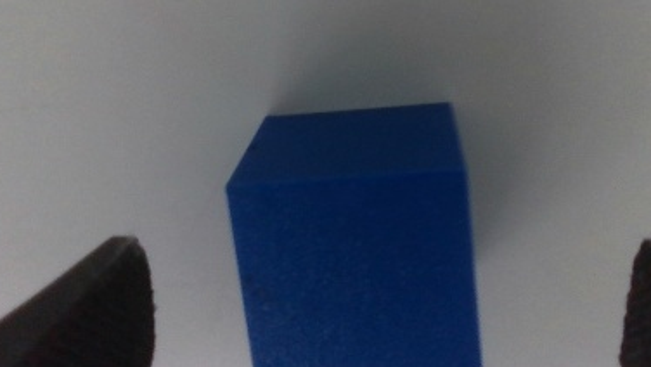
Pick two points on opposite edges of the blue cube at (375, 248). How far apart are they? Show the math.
Actual size ≈ 4.8 cm
Edge pixels: (238, 260), (471, 241)
Size in pixels = √((471 − 238)² + (260 − 241)²) = 234 px
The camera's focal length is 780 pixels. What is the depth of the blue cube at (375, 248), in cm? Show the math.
Distance from the camera = focal length × actual size / size in pixels = 780 × 4.8 / 234 = 16.0 cm
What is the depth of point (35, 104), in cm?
21.1
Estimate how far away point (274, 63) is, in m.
0.203
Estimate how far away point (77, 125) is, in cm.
21.1
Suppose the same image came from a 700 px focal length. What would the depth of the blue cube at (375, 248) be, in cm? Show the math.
Distance from the camera = focal length × actual size / size in pixels = 700 × 4.8 / 234 = 14.4 cm
